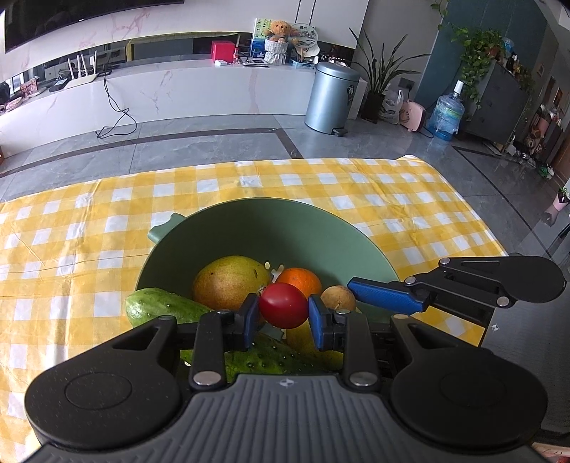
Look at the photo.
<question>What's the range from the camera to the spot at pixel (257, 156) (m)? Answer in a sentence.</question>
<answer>In this image, the depth of the spot at pixel (257, 156) is roughly 1.18 m.</answer>
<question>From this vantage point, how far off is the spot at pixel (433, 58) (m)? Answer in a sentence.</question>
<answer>Seen from the camera, the spot at pixel (433, 58) lies at a depth of 1.65 m.</answer>
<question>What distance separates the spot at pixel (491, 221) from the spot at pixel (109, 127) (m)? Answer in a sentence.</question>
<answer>The spot at pixel (109, 127) lies at a distance from the spot at pixel (491, 221) of about 2.31 m.</answer>
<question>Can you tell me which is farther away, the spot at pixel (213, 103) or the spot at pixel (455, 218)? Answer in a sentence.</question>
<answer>Of the two, the spot at pixel (213, 103) and the spot at pixel (455, 218), the farther is the spot at pixel (213, 103).</answer>
